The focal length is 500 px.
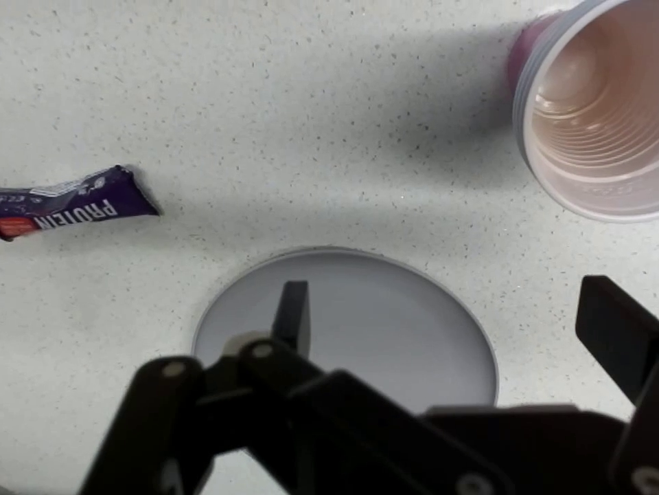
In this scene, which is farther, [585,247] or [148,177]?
[148,177]

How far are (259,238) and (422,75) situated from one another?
173 mm

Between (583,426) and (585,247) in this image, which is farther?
(585,247)

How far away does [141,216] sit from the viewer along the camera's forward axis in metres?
0.41

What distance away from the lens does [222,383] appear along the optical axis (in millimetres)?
114

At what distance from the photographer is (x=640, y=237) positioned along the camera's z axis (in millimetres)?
351

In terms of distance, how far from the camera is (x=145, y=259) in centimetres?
42.5

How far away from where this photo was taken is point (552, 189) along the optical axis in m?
0.22

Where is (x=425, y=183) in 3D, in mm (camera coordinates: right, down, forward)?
(69, -46, 358)

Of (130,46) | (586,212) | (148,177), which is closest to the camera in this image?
(586,212)

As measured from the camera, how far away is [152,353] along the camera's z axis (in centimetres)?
47.2

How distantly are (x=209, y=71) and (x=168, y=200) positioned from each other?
0.11 m

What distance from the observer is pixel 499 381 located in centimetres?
42.5

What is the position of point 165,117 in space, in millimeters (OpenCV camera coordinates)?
(-117, -93, 366)

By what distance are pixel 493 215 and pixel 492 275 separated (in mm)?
50

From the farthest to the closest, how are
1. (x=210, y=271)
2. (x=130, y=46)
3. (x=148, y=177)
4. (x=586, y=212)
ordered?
1. (x=210, y=271)
2. (x=148, y=177)
3. (x=130, y=46)
4. (x=586, y=212)

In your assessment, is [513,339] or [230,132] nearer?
[230,132]

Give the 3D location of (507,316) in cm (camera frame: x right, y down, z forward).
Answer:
(14.2, 5.5, 39.7)

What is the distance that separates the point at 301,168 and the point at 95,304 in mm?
234

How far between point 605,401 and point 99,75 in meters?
0.47

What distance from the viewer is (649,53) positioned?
0.24 m

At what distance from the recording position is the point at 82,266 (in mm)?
437

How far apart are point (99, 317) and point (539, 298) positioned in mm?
378
